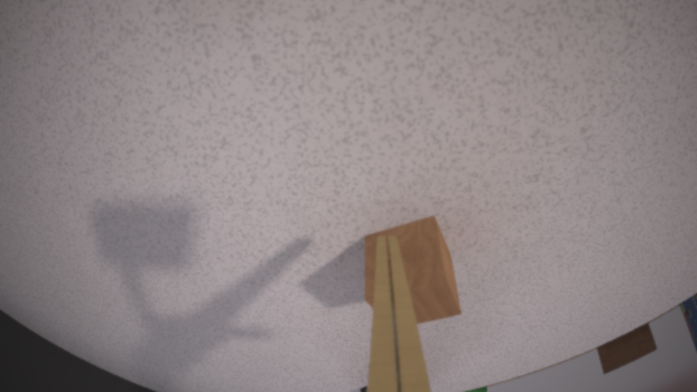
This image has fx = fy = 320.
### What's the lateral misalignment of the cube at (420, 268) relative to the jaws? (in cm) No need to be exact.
My estimate is 2 cm to the right.

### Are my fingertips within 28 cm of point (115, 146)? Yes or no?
yes

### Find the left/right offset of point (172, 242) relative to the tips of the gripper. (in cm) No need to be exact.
Should be 12 cm to the left.

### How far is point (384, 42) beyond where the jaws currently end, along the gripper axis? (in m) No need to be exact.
Looks like 0.03 m.

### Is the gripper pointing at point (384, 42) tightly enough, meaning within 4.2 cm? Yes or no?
no

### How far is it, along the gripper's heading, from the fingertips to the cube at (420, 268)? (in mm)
Approx. 7 mm.

